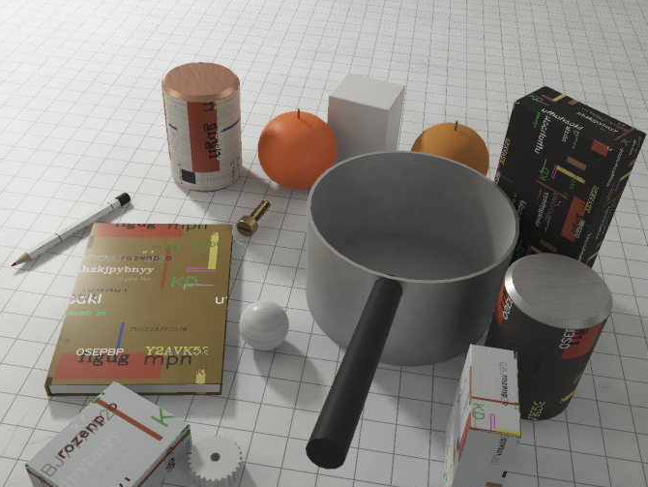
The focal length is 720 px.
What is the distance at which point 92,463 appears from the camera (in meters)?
0.463

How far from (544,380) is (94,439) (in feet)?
1.024

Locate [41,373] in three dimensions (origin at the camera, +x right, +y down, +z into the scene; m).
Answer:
(-0.217, 0.099, 0.549)

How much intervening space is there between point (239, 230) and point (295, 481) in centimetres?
26.7

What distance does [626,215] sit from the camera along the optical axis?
74.1cm

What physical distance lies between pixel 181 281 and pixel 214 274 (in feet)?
0.094

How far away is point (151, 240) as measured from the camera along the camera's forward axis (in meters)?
0.652

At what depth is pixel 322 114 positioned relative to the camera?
862mm

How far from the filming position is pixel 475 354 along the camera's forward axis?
17.97 inches

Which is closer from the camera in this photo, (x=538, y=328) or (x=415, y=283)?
(x=538, y=328)

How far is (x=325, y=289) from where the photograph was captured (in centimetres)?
56.4

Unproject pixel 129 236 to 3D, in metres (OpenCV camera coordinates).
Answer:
(-0.177, -0.006, 0.654)

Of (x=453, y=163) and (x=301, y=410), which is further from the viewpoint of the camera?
(x=453, y=163)

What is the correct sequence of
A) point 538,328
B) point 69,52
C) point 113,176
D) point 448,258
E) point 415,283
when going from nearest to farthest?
point 538,328, point 415,283, point 448,258, point 113,176, point 69,52

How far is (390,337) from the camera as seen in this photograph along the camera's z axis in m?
0.552

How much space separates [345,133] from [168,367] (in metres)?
0.323

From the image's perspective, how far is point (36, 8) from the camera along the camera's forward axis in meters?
1.045
